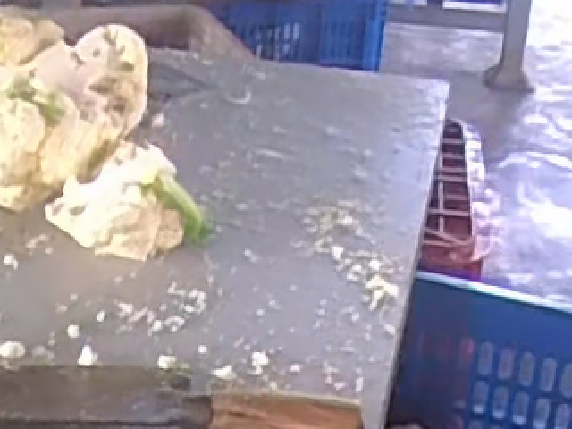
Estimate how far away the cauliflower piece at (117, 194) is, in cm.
75.9
